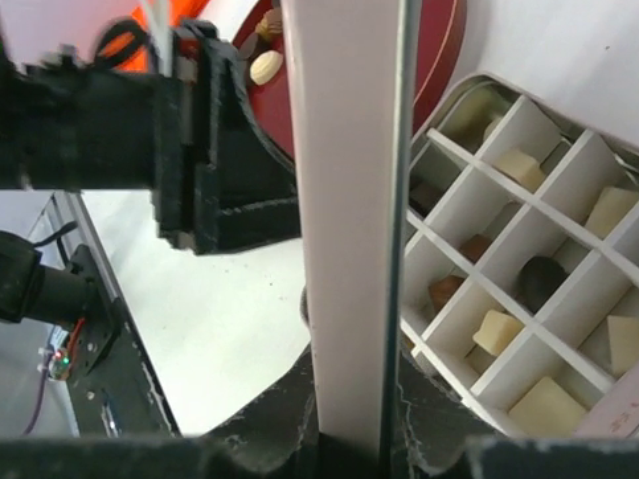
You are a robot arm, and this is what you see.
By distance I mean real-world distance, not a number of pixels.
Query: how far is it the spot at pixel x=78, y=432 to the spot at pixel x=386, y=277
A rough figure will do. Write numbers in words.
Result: twenty-five inches
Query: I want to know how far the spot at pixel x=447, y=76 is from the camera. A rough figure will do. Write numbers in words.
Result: sixteen inches
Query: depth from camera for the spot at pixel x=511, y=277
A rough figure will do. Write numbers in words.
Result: twelve inches
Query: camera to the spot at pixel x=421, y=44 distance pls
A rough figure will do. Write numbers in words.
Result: eighteen inches
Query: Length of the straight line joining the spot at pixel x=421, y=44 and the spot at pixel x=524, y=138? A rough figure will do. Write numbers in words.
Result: seven inches
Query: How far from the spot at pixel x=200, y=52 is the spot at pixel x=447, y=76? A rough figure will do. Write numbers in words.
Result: eight inches
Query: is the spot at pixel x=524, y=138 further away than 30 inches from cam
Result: nope
